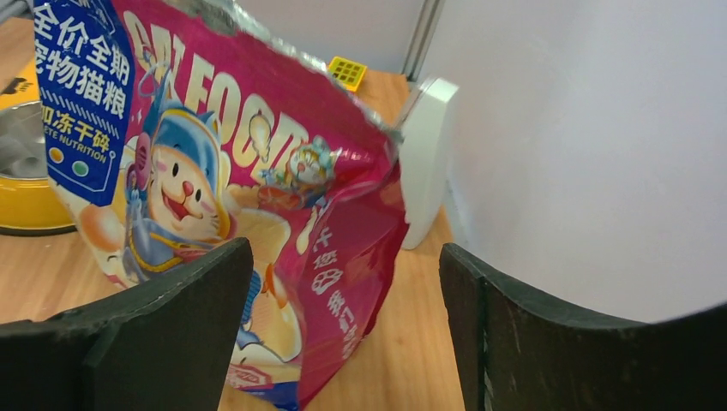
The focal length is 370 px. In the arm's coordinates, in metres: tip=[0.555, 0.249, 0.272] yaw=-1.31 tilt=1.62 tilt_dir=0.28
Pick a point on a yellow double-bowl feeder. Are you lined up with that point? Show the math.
Yellow double-bowl feeder: pixel (33, 214)
Spot straight below the gripper: (301, 361)
Gap right in the image: about -0.286 m
Gap up in the image: about 0.162 m
Image right, in the arm's axes = (cos(yaw), sin(yaw)) = (cos(-1.31), sin(-1.31)) = (0.258, -0.966)
Image up, in the arm's axes = (-sin(yaw), cos(yaw)) = (0.966, 0.258)
Move = gap right * image right + gap up * image up = -0.286 * (0.258, -0.966) + 0.162 * (0.966, 0.258) = (0.083, 0.318) m
Goal = tip + move = (0.555, 0.249) + (0.083, 0.318) = (0.638, 0.567) m
Distance to move = sqrt(0.083^2 + 0.318^2) = 0.329 m
Lined up (within 0.02 m)? 0.329 >= 0.02, so no
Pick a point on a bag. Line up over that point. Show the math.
Bag: pixel (215, 145)
Spot straight below the gripper: (301, 361)
Gap right in the image: about -0.067 m
Gap up in the image: about 0.062 m
Image right, in the arm's axes = (cos(yaw), sin(yaw)) = (cos(-1.31), sin(-1.31)) = (0.258, -0.966)
Image up, in the arm's axes = (-sin(yaw), cos(yaw)) = (0.966, 0.258)
Move = gap right * image right + gap up * image up = -0.067 * (0.258, -0.966) + 0.062 * (0.966, 0.258) = (0.043, 0.081) m
Goal = tip + move = (0.555, 0.249) + (0.043, 0.081) = (0.598, 0.330) m
Distance to move = sqrt(0.043^2 + 0.081^2) = 0.092 m
Lined up to begin with (within 0.02 m)? 0.092 >= 0.02, so no
